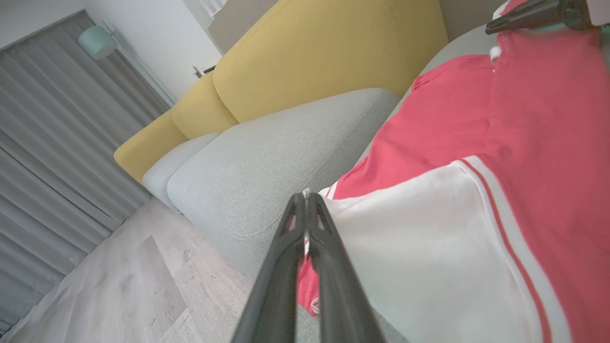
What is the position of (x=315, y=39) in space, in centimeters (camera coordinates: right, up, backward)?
(3.2, 43.8, -70.8)

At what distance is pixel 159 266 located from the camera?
1.29 meters

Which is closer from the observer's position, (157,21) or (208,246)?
(208,246)

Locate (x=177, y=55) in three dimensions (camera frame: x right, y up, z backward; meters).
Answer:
(-1.055, 1.049, -1.884)

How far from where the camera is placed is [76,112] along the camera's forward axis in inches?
94.29

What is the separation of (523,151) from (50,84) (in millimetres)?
3631

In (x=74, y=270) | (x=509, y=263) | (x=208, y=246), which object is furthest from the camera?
(x=74, y=270)

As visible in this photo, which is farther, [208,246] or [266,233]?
[208,246]

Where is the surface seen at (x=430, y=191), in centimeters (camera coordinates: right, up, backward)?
(8.2, -0.6, -15.1)

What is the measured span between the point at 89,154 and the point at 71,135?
0.25m

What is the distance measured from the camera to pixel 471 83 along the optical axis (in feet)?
1.03

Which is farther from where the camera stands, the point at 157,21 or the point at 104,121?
the point at 104,121

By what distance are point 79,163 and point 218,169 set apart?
9.141ft

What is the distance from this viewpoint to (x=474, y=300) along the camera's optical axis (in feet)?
0.39

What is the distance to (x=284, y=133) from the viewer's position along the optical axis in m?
0.64

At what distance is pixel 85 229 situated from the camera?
2.49 metres

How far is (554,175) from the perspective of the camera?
0.15 metres

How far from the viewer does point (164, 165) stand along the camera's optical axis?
5.417ft

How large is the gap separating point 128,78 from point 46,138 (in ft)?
3.46

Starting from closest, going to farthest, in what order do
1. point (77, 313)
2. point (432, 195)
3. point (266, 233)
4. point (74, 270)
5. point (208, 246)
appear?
point (432, 195) < point (266, 233) < point (208, 246) < point (77, 313) < point (74, 270)

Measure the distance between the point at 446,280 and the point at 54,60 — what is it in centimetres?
368.1

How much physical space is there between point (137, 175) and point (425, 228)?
262.8cm

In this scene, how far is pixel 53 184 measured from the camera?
231.0 centimetres
